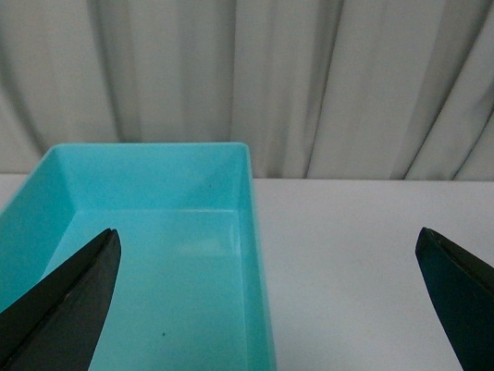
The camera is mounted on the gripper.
Say how the jaws should travel, in their own frame, to arrive at the long turquoise plastic box located at (x=189, y=306). Give it in mm. Return JSON. Use signs: + is right and down and forward. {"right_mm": -49, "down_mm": 248, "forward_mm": 166}
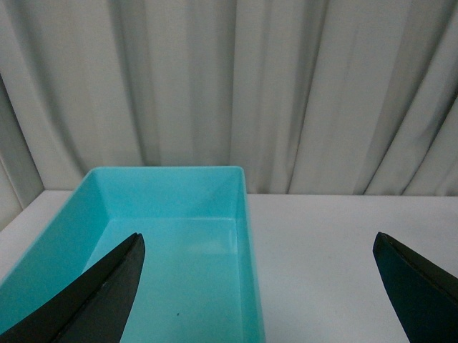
Say how the jaws should travel, in their own frame, to arrive at the long turquoise plastic box located at (x=197, y=294). Give it in mm. Return JSON. Use signs: + is right and down and forward. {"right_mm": -49, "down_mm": 249, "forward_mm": 165}
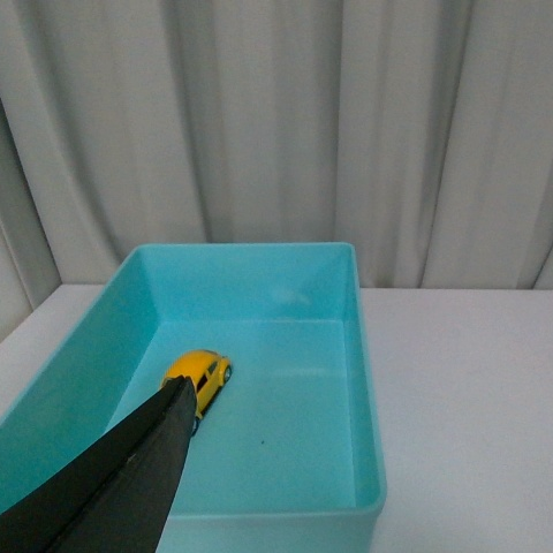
Say how the jaws should travel, in their own frame, to arrive at the long turquoise plastic box located at (x=283, y=475). Give it in mm. Return JSON. Use signs: + is right and down and forward. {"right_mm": -47, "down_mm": 248, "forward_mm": 164}
